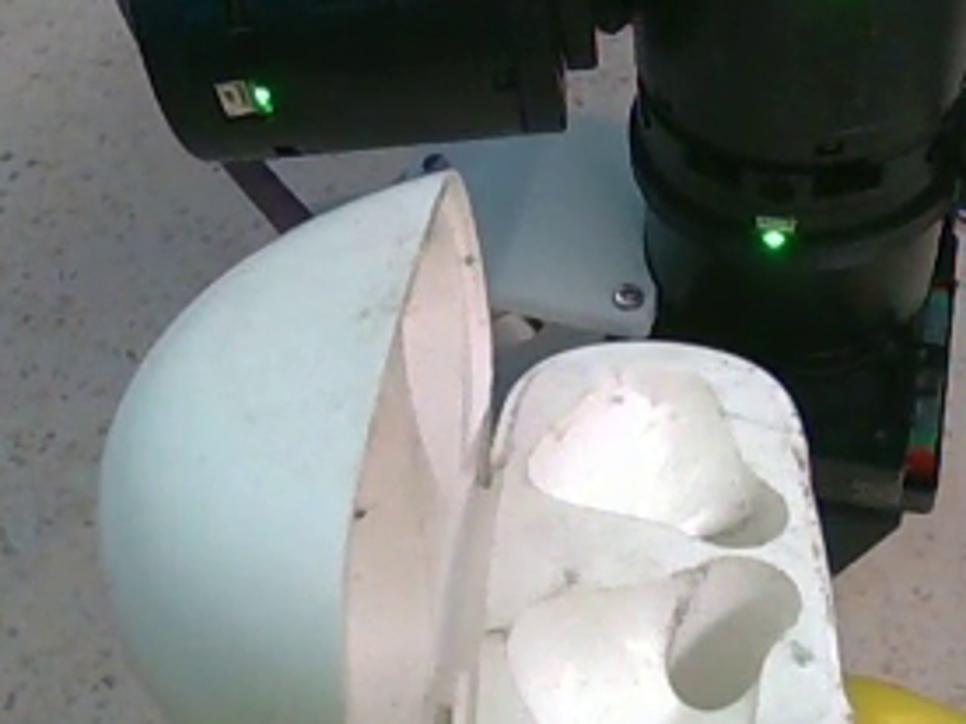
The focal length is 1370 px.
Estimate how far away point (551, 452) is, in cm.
8.4
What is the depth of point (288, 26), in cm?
19.1
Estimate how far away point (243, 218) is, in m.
0.410
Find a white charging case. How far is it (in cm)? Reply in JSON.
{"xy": [369, 582], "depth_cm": 6.2}
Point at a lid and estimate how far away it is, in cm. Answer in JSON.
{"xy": [292, 459], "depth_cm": 6.3}
